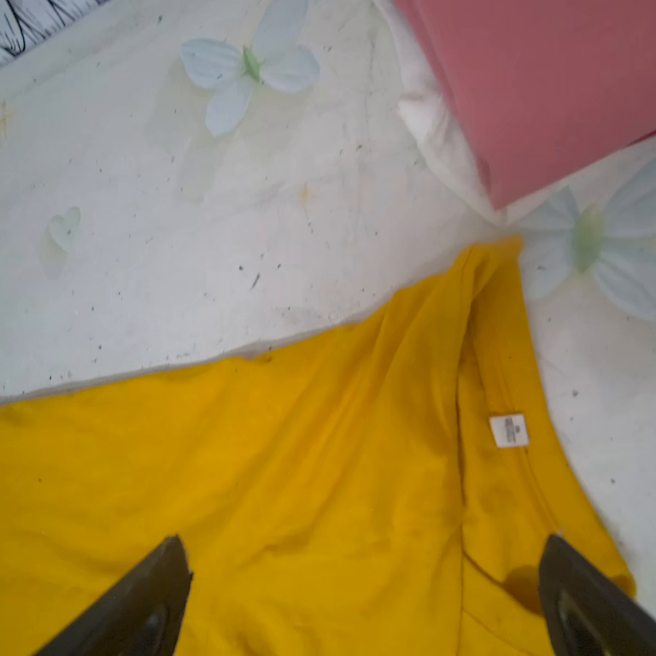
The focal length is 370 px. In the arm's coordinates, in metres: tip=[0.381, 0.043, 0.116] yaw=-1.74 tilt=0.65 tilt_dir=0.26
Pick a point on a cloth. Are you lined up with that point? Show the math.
Cloth: pixel (334, 484)
Spot straight below the gripper: (417, 475)
Offset right in the picture ≈ -0.046 m
Offset up in the picture ≈ -0.007 m
Picture right, in the arm's axes = (cos(yaw), sin(yaw)) = (cos(-1.74), sin(-1.74)) = (-0.168, -0.986)
Picture up, in the arm's axes = (-sin(yaw), cos(yaw)) = (0.986, -0.168)
Move = offset right · picture right + offset up · picture up = -0.046 · (-0.168, -0.986) + (-0.007) · (0.986, -0.168) = (0.001, 0.047) m
Target = tip + move = (0.381, 0.043) + (0.001, 0.047) = (0.382, 0.090) m
Distance to move = √(0.001² + 0.047²) = 0.047 m
Lined up (within 0.02 m)? 0.047 ≥ 0.02, so no
